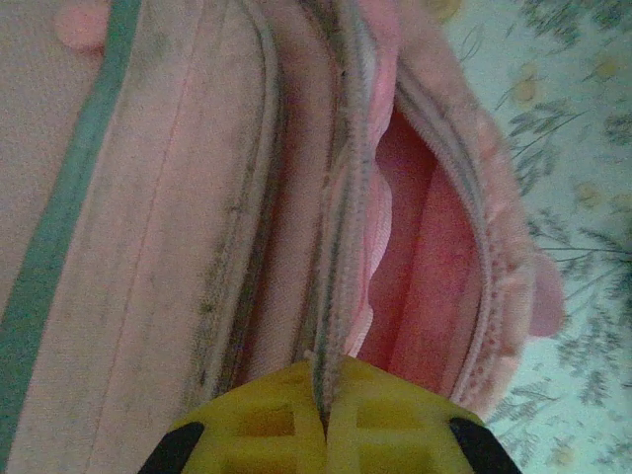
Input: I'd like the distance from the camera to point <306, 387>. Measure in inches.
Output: The camera is 3.0 in from point <306, 387>.
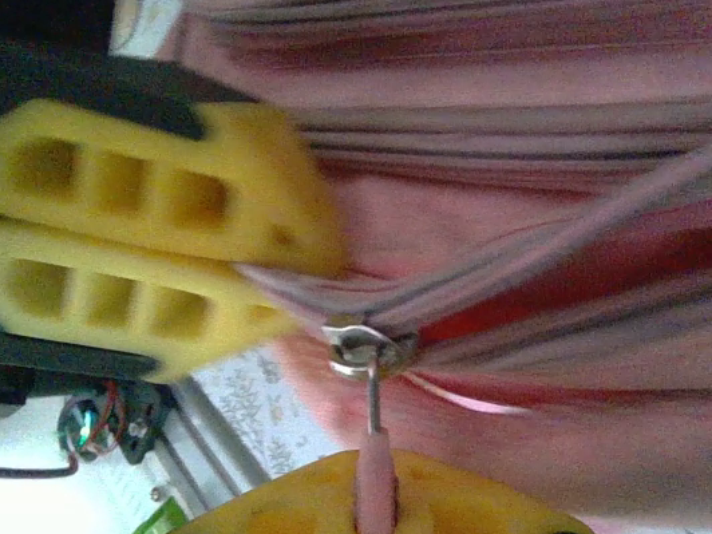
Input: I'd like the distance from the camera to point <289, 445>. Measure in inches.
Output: The camera is 12.1 in from point <289, 445>.
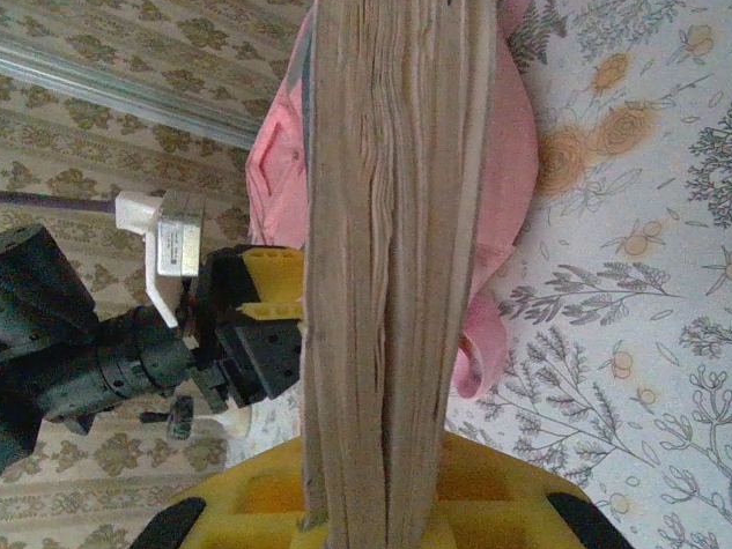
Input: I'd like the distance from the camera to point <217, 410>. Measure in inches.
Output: The camera is 11.3 in from point <217, 410>.
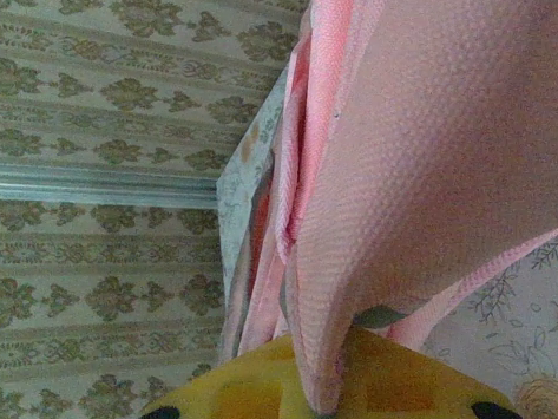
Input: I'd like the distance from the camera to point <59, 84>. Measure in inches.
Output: The camera is 22.6 in from point <59, 84>.
